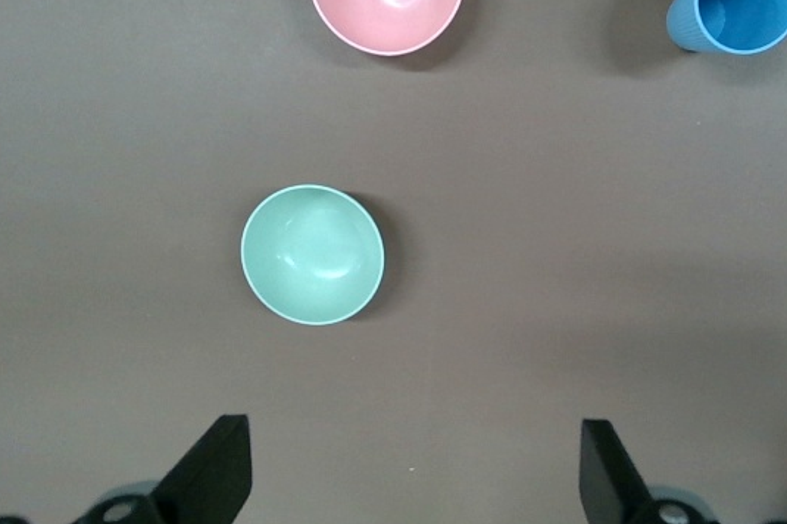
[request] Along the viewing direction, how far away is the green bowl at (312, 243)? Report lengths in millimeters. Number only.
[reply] 577
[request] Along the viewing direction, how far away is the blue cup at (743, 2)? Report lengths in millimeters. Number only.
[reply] 500
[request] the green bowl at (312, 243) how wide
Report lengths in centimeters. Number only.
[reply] 13.3
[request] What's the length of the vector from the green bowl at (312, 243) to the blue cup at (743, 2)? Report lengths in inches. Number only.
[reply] 18.2
